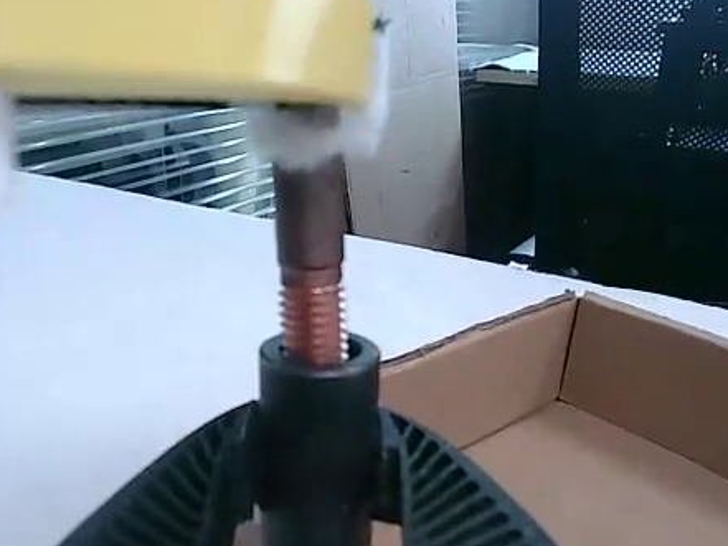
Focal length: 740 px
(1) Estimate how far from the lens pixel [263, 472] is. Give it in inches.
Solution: Estimated at 4.6 inches.
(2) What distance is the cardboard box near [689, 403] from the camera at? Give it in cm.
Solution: Roughly 21.6 centimetres from the viewpoint.
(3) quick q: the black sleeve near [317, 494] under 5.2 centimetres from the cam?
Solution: no
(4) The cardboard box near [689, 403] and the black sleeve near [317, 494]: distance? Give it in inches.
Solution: 5.7 inches
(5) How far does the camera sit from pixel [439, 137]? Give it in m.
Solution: Looks like 1.122 metres.
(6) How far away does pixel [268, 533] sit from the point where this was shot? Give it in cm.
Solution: The camera is 11.9 centimetres from pixel [268, 533].
